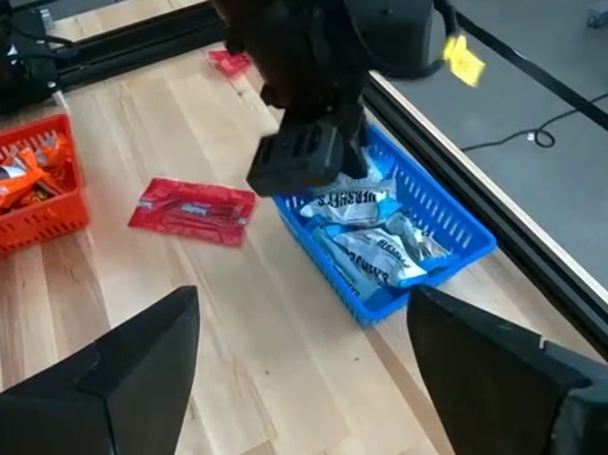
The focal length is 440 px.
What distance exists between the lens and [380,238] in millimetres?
323

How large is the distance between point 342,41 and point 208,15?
1.317 feet

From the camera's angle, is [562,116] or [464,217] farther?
[562,116]

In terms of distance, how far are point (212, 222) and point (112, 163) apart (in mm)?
143

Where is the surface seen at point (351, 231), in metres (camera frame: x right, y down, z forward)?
(0.036, 0.003, 0.344)

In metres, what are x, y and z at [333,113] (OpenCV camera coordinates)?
(0.018, -0.071, 0.276)

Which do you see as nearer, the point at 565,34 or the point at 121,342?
the point at 121,342

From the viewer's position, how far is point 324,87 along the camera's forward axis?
0.276m

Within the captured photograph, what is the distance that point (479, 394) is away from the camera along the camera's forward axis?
3.14 inches

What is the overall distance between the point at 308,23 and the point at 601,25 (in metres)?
2.386

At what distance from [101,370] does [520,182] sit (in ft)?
5.516

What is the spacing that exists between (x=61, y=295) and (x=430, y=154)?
356 mm

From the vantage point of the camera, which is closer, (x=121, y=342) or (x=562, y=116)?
(x=121, y=342)

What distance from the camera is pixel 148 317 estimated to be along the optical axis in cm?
8.3

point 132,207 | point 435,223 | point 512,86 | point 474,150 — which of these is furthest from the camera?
point 512,86

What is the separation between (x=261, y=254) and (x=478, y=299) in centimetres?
17.8

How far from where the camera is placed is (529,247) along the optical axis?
14.40 inches

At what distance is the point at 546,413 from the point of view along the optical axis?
0.064m

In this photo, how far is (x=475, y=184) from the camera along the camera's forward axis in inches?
15.96

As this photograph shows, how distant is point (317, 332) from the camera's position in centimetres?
34.2

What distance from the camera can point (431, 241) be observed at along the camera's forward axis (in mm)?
331

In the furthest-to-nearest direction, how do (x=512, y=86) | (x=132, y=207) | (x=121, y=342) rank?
(x=512, y=86), (x=132, y=207), (x=121, y=342)

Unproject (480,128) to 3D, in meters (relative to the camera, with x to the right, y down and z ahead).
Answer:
(0.660, -0.373, 1.712)
